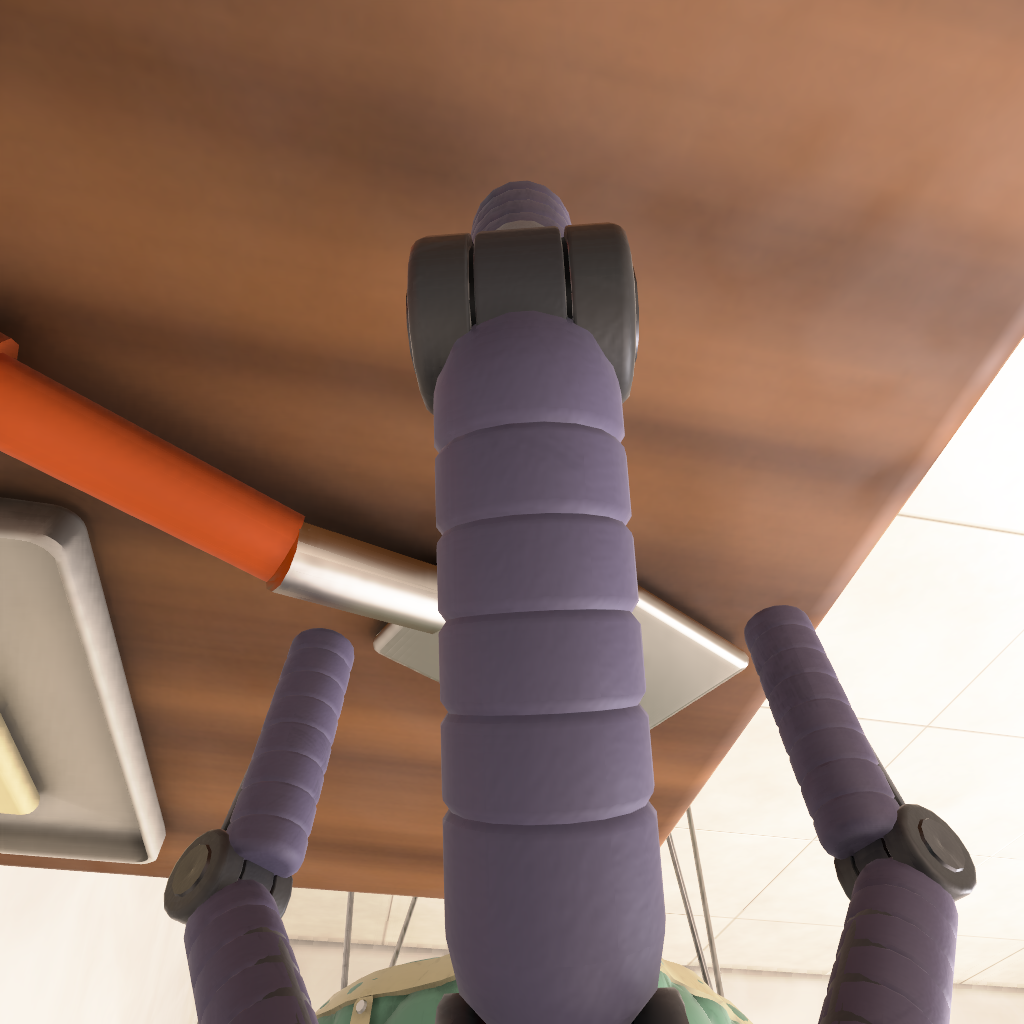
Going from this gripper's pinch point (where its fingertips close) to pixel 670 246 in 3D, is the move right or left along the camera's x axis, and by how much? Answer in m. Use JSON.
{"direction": "right", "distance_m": 0.022}

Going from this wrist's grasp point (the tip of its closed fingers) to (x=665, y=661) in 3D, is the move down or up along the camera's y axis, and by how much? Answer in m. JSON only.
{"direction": "down", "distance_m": 0.035}

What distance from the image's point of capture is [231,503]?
0.13 metres

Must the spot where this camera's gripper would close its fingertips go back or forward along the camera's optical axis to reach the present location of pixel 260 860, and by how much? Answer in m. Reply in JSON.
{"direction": "back", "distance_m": 0.019}

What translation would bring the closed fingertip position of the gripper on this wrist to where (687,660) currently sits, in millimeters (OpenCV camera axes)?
(40, 34, 46)

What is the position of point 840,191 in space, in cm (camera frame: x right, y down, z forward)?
(5.5, -5.3, 11.4)

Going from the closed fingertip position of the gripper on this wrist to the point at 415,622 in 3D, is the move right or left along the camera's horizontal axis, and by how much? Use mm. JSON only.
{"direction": "left", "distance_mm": 27}

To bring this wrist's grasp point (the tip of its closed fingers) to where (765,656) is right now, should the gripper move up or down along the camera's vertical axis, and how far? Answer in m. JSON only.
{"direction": "down", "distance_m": 0.024}

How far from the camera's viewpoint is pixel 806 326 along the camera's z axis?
129 mm

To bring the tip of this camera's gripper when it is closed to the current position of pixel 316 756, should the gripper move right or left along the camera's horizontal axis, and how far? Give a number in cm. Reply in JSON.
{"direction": "left", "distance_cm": 4.2}

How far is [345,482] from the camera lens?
152 millimetres

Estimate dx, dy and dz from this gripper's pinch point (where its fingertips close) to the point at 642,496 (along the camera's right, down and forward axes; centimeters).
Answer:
(2.4, -0.8, 2.2)

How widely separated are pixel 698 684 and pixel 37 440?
6.29 inches

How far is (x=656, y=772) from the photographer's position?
0.23 meters

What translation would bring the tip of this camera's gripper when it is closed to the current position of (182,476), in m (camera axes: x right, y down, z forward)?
(-0.068, -0.011, -0.003)

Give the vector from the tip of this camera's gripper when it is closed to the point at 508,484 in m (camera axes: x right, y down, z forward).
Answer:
(-0.006, -0.006, -0.090)

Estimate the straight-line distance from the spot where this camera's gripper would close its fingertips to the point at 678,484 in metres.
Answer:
0.04

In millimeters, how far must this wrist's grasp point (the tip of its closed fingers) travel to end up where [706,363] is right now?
47
